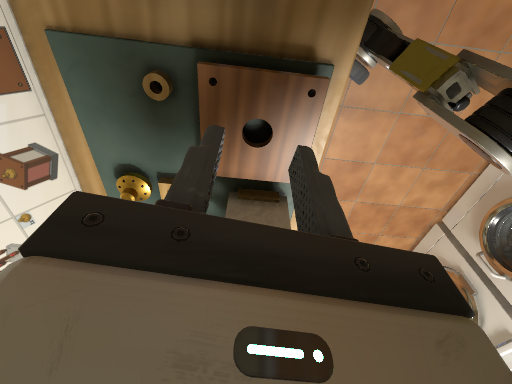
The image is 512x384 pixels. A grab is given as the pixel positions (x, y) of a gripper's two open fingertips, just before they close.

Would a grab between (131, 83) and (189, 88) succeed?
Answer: Yes

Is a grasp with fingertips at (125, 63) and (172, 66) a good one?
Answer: No

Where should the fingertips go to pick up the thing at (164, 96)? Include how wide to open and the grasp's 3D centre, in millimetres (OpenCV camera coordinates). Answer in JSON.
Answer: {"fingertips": [[142, 63], [175, 102]], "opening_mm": 54, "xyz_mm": [-122, -137, 298]}

